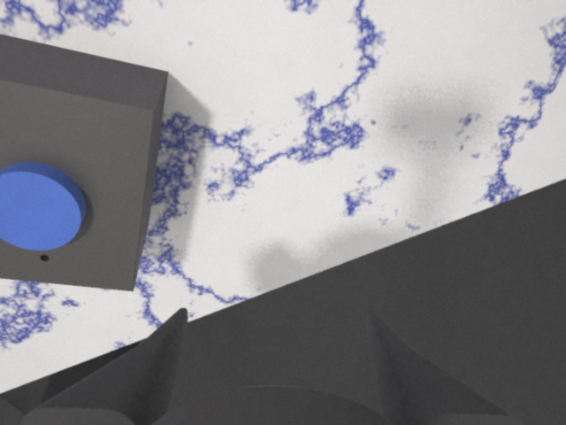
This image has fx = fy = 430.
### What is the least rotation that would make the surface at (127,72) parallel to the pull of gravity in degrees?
0

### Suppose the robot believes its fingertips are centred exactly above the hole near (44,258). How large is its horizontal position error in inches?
5

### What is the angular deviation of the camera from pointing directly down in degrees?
32

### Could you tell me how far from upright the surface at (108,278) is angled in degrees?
90

